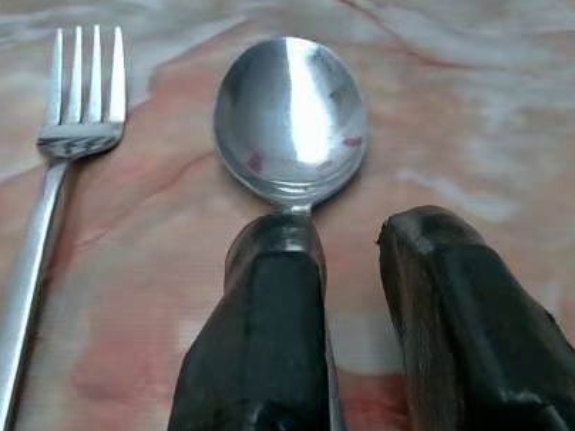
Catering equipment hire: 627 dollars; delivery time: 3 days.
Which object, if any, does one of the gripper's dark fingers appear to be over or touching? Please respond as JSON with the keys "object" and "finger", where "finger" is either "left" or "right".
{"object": "spoon", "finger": "left"}
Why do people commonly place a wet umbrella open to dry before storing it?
Leaving it open allows the moisture to evaporate, which helps to prevent mildew and rust.
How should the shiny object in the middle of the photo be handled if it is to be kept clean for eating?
It should be held by its handle, without touching the end that goes into the mouth.
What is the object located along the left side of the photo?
The object along the left side is a metal fork.
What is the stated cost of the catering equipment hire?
627 dollars
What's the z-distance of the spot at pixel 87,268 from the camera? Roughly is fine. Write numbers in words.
one hundred twenty-eight millimetres
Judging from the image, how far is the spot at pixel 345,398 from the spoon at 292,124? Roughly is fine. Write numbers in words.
eighty millimetres
